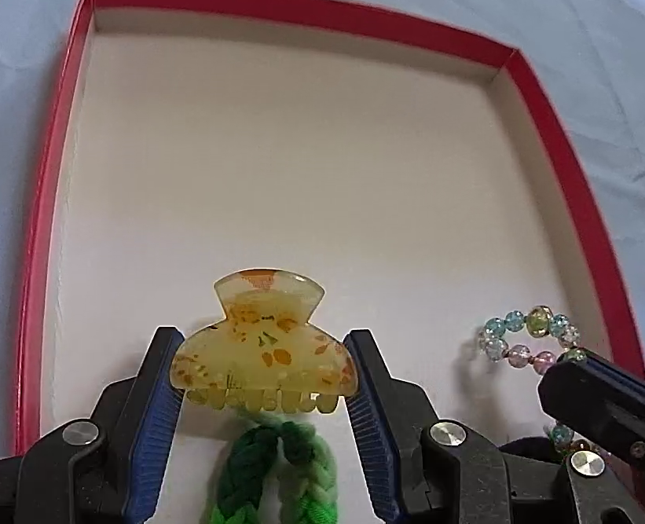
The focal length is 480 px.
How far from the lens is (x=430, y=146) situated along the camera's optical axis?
8.13 inches

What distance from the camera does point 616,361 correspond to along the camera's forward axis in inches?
6.95

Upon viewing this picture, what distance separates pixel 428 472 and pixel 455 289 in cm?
11.2

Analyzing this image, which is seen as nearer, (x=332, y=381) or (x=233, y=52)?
(x=332, y=381)

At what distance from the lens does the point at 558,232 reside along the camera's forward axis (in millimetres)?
209

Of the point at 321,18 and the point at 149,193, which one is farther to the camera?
the point at 321,18

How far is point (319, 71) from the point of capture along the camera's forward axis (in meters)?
0.200

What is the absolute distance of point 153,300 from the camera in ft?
0.463

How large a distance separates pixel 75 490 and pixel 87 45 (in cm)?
16.4

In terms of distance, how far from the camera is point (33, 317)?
109mm

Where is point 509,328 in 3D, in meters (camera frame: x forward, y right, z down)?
(0.168, 0.069, 0.025)

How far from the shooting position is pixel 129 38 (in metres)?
0.173

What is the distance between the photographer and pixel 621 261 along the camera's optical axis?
0.231m

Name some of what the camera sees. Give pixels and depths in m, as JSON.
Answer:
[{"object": "tray", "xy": [34, 253], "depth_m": 0.112}]

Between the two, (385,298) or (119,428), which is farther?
(385,298)

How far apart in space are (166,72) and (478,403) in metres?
0.173

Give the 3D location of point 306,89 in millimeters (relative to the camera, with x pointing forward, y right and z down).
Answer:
(194, -6, -72)

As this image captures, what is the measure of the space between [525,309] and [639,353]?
0.055 metres
